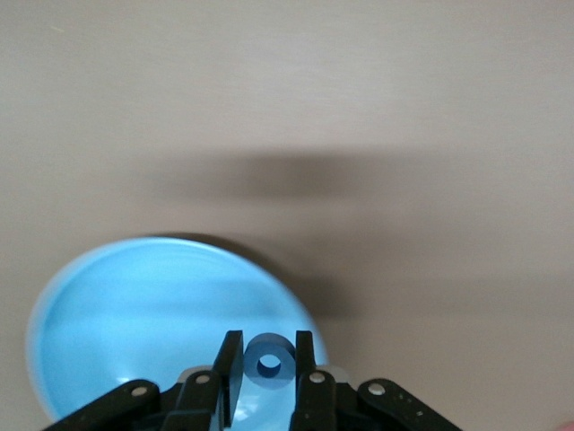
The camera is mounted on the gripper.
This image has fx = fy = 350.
**How far is the blue plate at 135,314 from where the picture was taken in millimeters? No need to be exact. Reply in plain English.**
243 millimetres, roughly.

**Which sits closer to the camera, pixel 334,281 or pixel 198,70, in this frame? Reply in plain English.**
Pixel 198,70 is nearer the lens.

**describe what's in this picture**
A black two-fingered gripper holds a small blue-grey ring over a round light blue dish on a plain pale surface, with a bit of something pink at the right edge.

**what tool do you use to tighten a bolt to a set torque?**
a torque wrench

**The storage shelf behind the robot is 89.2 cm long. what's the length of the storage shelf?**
89.2 cm

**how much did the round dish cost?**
can't tell from the photo

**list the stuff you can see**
blue dish, blue-grey ring, black gripper fingers, pale surface, bit of something pink

